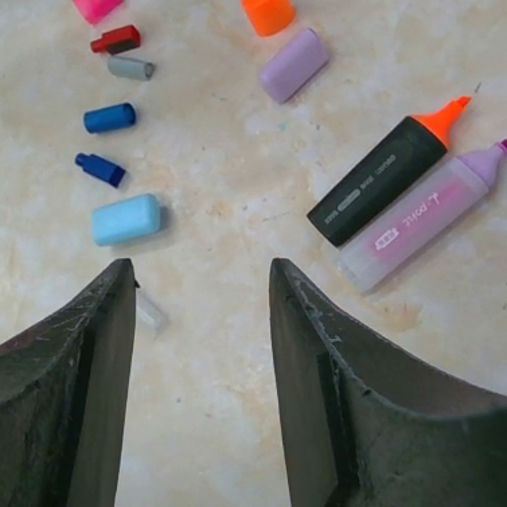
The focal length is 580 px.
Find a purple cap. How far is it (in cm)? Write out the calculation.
Pixel: (299, 61)
Endpoints: (266, 91), (320, 41)
Size in the image = sqrt((320 - 266)^2 + (91 - 41)^2) = 74 px
Actual size ≈ 4.1 cm
Depth = focal length * actual size / size in the image = 580 * 4.1 / 74 = 32.1 cm
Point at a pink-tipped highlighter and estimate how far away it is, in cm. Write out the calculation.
Pixel: (457, 186)
Endpoints: (413, 189), (444, 227)
Size in the image = sqrt((444 - 413)^2 + (227 - 189)^2) = 49 px
Actual size ≈ 2.3 cm
Depth = focal length * actual size / size in the image = 580 * 2.3 / 49 = 27.2 cm
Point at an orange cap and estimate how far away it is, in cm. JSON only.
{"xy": [266, 7], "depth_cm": 33.8}
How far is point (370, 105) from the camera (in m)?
0.320
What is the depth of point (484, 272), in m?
0.270
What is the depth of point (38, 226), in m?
0.377
